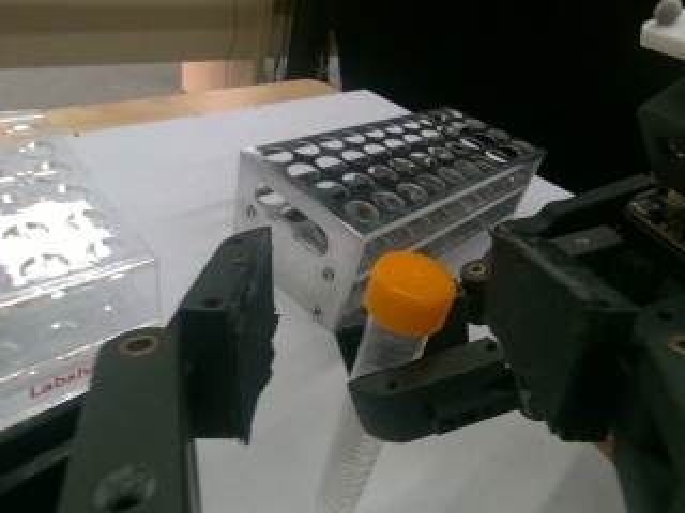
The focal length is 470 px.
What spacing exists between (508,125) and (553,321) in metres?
1.19

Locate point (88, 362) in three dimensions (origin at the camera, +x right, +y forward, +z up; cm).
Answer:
(-11.2, 20.2, -4.7)

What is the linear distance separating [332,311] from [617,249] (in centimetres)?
16.1

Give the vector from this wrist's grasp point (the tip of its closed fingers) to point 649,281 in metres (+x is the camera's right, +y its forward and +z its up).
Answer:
(0.086, 0.030, -0.006)

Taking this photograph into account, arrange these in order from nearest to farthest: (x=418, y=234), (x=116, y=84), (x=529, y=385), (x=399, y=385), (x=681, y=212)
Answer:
(x=529, y=385) → (x=399, y=385) → (x=681, y=212) → (x=418, y=234) → (x=116, y=84)

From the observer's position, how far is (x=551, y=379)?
7.9 cm

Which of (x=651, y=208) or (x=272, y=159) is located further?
(x=272, y=159)

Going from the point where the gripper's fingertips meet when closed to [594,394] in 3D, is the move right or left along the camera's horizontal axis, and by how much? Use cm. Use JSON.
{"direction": "right", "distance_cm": 3.3}

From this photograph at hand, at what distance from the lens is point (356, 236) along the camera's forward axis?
0.788ft

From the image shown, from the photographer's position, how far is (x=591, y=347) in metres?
0.07

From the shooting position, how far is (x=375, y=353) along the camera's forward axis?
0.430 ft

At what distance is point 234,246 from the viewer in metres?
0.10

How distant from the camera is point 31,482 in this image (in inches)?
2.42

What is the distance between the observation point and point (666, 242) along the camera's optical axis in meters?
0.14

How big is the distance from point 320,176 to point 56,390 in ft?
0.56

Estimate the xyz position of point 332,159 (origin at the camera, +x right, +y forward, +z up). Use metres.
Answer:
(-0.006, 0.298, 0.062)

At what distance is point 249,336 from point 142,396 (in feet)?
0.08

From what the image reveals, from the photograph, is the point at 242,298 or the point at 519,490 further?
the point at 519,490

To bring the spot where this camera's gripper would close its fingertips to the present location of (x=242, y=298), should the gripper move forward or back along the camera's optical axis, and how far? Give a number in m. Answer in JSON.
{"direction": "back", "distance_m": 0.030}

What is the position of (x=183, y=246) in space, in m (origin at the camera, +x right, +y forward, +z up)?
(-0.108, 0.313, 0.006)

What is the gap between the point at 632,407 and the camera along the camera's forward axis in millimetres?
69

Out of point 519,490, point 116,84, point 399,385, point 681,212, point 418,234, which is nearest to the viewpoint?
point 399,385

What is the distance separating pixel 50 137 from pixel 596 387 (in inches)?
11.20

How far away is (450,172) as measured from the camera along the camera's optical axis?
319mm

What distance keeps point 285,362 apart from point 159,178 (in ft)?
0.67

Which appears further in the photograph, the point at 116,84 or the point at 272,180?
the point at 116,84

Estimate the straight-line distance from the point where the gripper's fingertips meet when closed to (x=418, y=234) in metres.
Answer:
0.19
